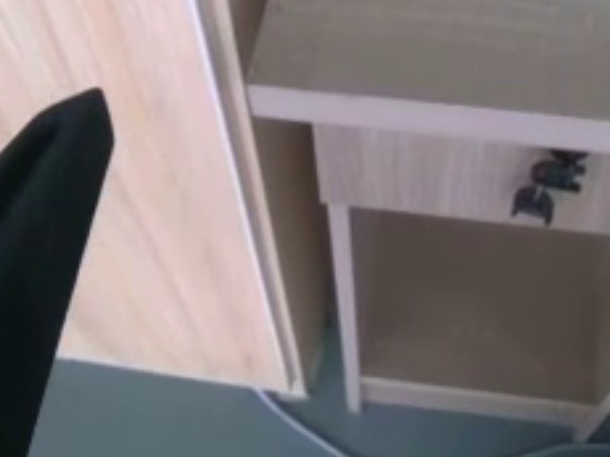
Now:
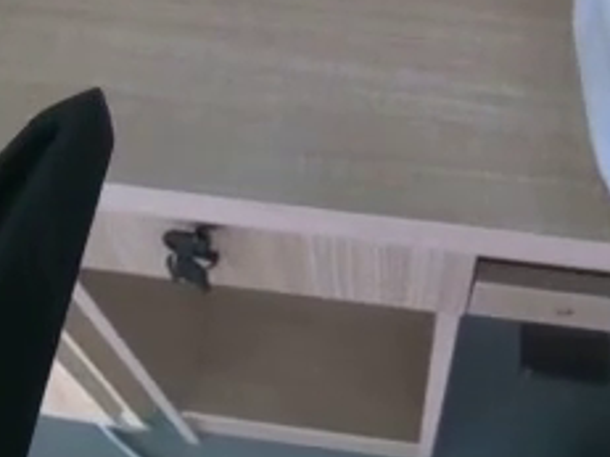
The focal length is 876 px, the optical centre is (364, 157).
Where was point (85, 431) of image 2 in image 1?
[249, 400]
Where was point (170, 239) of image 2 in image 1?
[538, 168]
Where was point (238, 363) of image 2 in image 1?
[412, 329]
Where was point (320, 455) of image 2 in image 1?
[479, 422]
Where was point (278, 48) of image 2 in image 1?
out of view
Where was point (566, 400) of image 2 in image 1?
out of view
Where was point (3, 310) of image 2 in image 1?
on the gripper
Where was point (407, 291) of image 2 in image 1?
out of view
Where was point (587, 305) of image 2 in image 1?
out of view
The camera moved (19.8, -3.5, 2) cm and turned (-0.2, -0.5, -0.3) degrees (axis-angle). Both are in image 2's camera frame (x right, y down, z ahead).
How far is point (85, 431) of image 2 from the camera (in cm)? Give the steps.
Match in image 1: (249, 400)
Lens distortion: small
With the camera's turn undone = (249, 400) rotated by (0.2, 0.5, 0.3) degrees = (256, 396)
Shift in x = 256 - 85 = 171 px
Pixels from centre = 256 - 364 = -108 px
Depth = (focal length * move right - pixels from centre * move ahead) / shift = (876 * 19.8 - (-108) * 2) / 171 = (17344.8 - (-216)) / 171 = 17560.8 / 171 = 102.7 cm
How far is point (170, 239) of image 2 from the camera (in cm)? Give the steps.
Match in image 1: (538, 168)
Lens distortion: small
With the camera's turn undone = (538, 168) rotated by (0.2, 0.5, 0.3) degrees = (546, 166)
Shift in x = 546 - 170 = 376 px
Pixels from centre = 546 - 364 = 182 px
Depth = (focal length * move right - pixels from centre * move ahead) / shift = (876 * 19.8 - 182 * 2) / 376 = (17344.8 - 364) / 376 = 16980.8 / 376 = 45.2 cm
